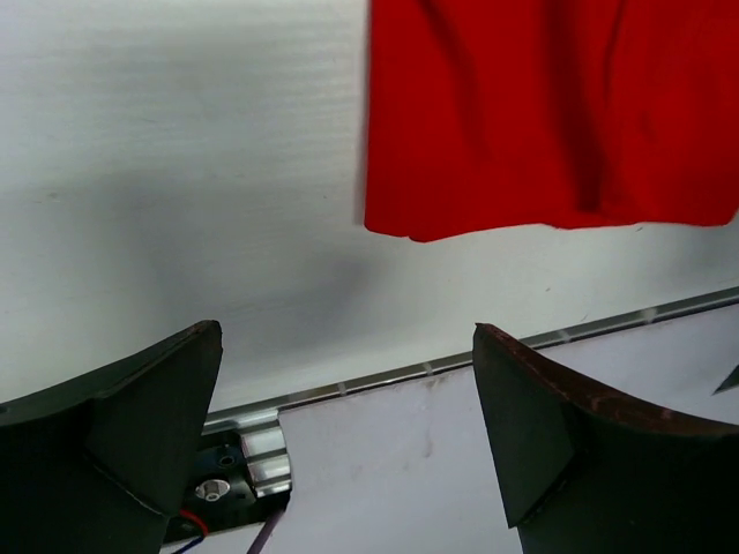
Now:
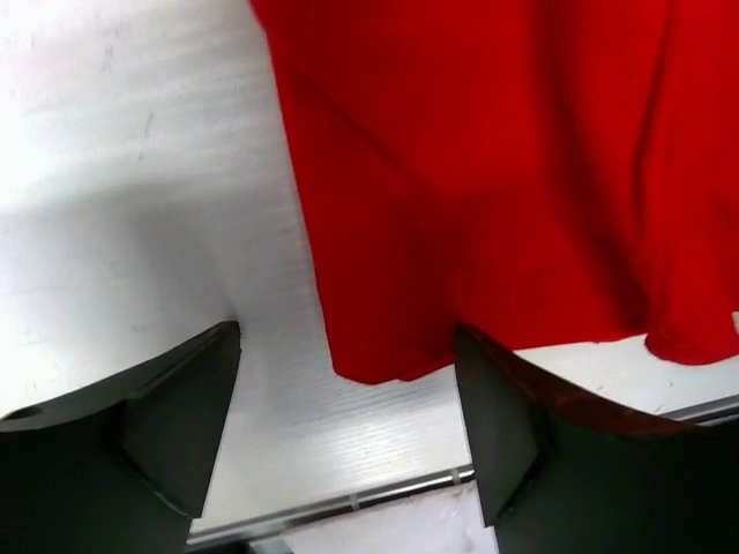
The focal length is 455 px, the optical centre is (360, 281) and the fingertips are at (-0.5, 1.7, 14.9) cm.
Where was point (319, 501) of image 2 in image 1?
[311, 389]
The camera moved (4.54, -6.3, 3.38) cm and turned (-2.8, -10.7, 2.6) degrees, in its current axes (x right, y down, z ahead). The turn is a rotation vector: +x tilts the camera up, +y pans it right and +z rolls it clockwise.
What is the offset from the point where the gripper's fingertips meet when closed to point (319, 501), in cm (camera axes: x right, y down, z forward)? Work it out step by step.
In image 1: (311, 389)
Lens distortion: small
With the camera's turn undone = (311, 389) rotated by (2.8, 10.7, -2.6) degrees = (401, 366)
Shift in y = 366 - 501 = -135 px
Pixels from centre = 366 - 281 = 85 px
Depth = (focal length * move down - pixels from centre * move ahead) / shift = (455 * (-6.3) - 85 * 3.38) / (-135) = (-2866.5 - 287.3) / (-135) = -3153.8 / (-135) = 23.4 cm
Right of the camera = (x - centre x) * depth / focal length = (319 - 360) * 23.4 / 455 = -2.1 cm
Down from the camera = (y - centre y) * depth / focal length = (501 - 281) * 23.4 / 455 = 11.3 cm
Offset = (right, down, depth) - fingertips = (-2.1, 11.3, 23.4) - (-0.5, 1.7, 14.9) = (-1.6, 9.6, 8.5) cm
Is that point where the fingertips would close? no
